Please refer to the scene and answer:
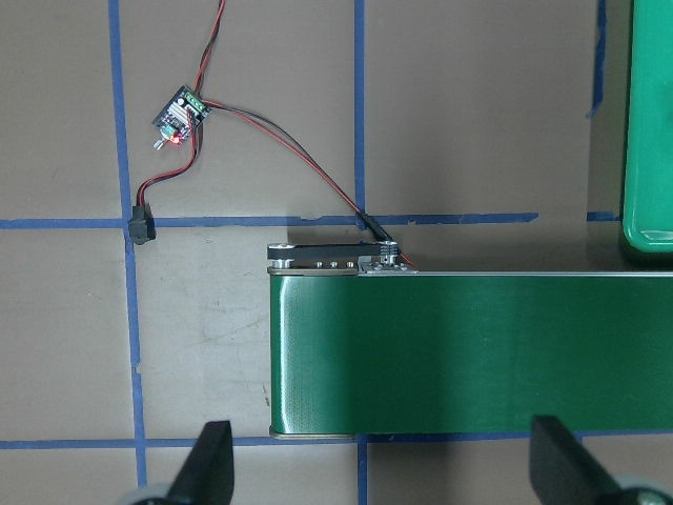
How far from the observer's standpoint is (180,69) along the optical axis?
481mm

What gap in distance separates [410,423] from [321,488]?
15.7 cm

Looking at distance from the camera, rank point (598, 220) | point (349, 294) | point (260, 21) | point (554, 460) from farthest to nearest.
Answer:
1. point (598, 220)
2. point (260, 21)
3. point (349, 294)
4. point (554, 460)

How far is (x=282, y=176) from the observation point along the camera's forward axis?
49.6cm

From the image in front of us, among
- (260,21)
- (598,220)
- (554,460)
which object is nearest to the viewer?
(554,460)

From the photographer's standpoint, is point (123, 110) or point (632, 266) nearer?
point (123, 110)

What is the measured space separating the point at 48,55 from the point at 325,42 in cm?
27.2

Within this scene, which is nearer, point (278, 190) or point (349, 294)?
point (349, 294)

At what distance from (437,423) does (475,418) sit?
0.117ft

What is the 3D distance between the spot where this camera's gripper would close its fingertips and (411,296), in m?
0.284

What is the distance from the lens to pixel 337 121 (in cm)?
49.1

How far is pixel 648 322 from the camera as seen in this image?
1.477 ft

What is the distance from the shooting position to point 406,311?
44.0 centimetres

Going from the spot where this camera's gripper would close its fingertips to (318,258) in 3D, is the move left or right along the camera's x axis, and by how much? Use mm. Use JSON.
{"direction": "left", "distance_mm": 32}

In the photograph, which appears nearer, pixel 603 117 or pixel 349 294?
pixel 349 294

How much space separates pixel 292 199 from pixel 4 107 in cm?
29.8

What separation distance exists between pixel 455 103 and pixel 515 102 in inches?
2.41

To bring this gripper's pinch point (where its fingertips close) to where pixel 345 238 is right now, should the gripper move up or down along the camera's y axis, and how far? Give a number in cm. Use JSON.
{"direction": "up", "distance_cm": 7.4}

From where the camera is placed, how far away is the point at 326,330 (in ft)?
1.444

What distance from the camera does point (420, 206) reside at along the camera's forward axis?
503 mm

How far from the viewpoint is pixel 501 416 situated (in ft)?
1.484

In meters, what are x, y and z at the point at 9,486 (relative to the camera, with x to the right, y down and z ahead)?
(-0.358, 0.252, 0.525)

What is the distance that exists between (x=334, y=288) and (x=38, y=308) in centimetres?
31.7

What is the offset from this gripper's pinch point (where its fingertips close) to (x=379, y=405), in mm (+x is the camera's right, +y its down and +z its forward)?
(24, 81, 287)

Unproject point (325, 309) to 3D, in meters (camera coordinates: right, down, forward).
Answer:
(-0.013, 0.050, 0.438)

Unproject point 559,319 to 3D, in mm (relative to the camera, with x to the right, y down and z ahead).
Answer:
(202, 59, 446)

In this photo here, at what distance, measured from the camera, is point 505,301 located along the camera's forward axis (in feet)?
1.449
